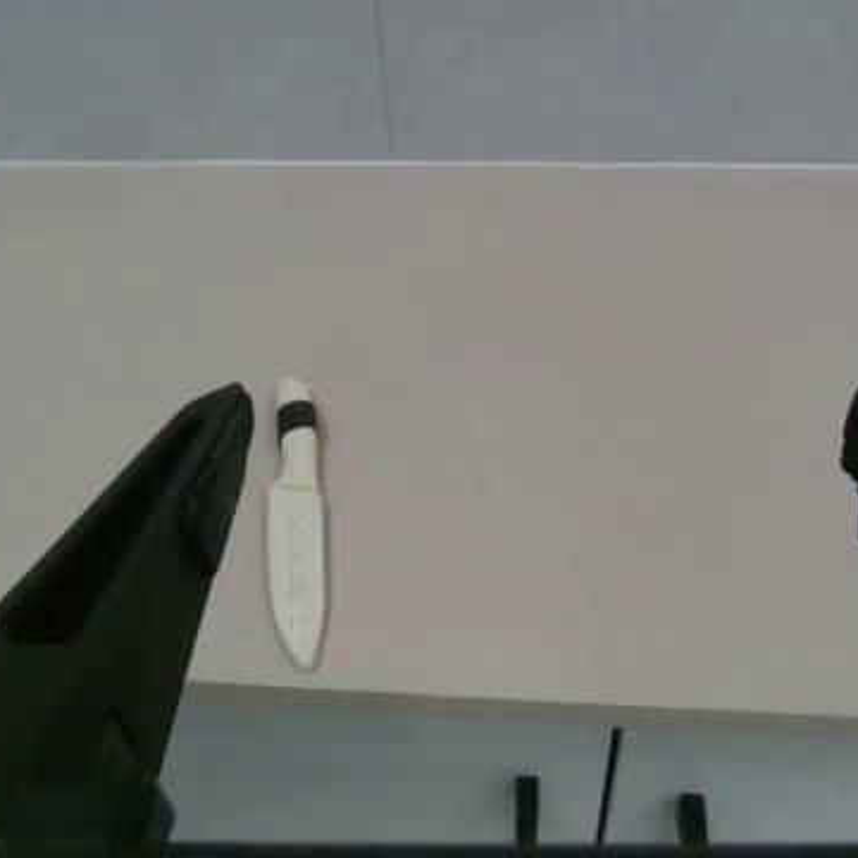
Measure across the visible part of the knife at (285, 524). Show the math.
Actual size ~ 2.9 cm
Endpoints: (264, 525), (324, 523)
Size in the image = sqrt((324 - 264)**2 + (525 - 523)**2) = 60 px
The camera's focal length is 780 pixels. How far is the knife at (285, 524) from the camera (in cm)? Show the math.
Distance from the camera = focal length * actual size / size in the image = 780 * 2.9 / 60 = 37.7 cm
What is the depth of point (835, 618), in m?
0.336
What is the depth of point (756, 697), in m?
0.309
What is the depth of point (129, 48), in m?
0.697
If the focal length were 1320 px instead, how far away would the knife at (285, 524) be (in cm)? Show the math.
Distance from the camera = focal length * actual size / size in the image = 1320 * 2.9 / 60 = 63.8 cm
